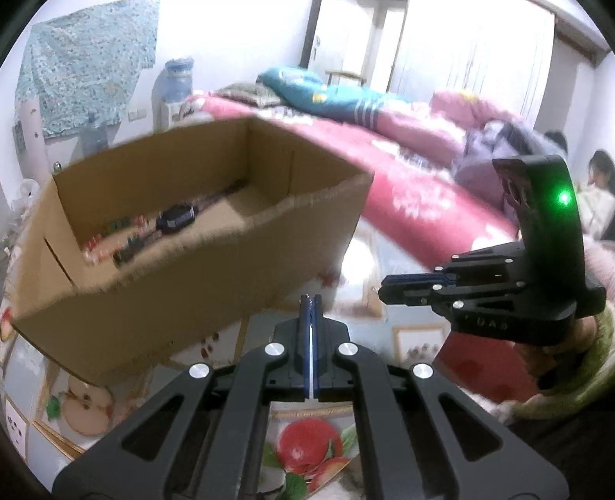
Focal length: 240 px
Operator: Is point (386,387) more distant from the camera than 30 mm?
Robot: yes
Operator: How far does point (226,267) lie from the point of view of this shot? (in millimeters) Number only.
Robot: 147
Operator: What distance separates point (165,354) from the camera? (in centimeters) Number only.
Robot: 15.8
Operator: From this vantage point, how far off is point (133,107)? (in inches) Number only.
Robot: 54.7
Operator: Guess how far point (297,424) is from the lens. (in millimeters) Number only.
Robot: 149
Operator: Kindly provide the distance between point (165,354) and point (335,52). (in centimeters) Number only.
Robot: 325.2
